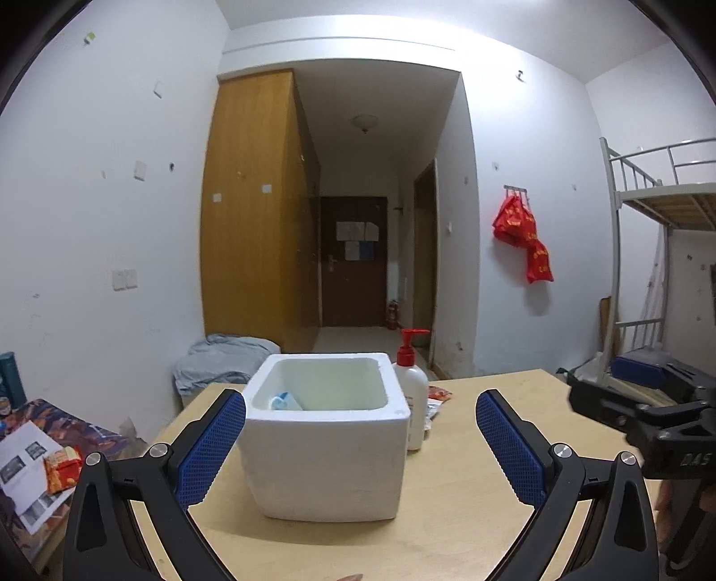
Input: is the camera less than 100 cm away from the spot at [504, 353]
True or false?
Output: false
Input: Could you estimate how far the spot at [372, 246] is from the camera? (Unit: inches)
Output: 165.2 in
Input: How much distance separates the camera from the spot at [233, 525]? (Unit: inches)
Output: 9.1 in
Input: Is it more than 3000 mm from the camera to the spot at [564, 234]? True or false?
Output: false
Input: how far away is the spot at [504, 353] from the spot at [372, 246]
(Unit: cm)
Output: 289.1 cm
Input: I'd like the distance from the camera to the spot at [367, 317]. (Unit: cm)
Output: 437.4 cm
